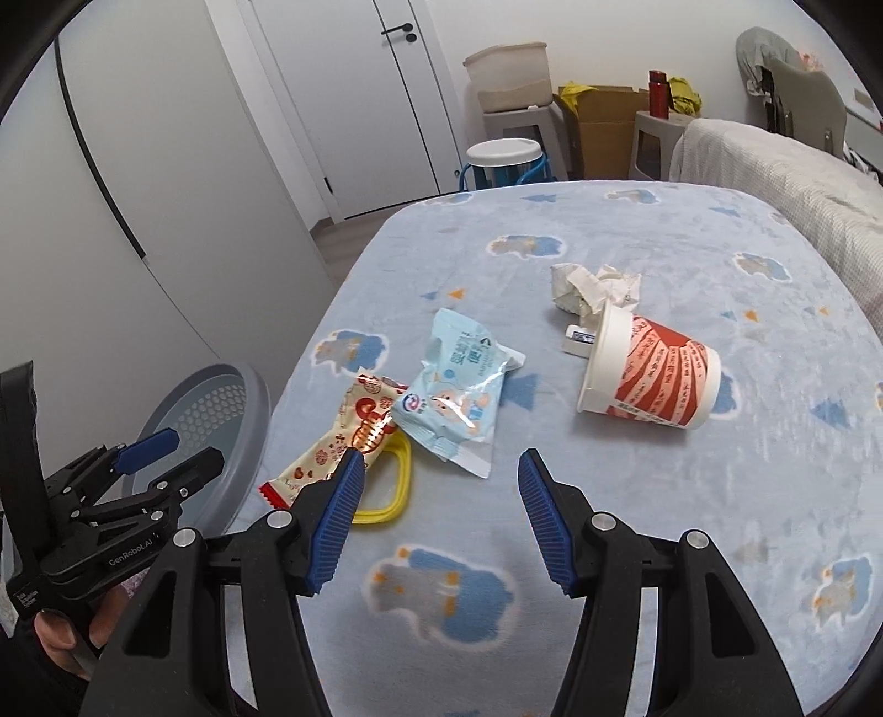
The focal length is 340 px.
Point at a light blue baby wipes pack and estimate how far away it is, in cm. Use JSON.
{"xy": [448, 407], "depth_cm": 20.6}
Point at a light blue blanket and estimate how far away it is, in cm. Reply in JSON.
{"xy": [440, 616], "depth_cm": 15.1}
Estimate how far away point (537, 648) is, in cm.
12.6
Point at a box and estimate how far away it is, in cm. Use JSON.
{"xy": [602, 125], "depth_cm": 98.6}
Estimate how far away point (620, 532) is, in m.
0.068
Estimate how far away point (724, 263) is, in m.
0.263
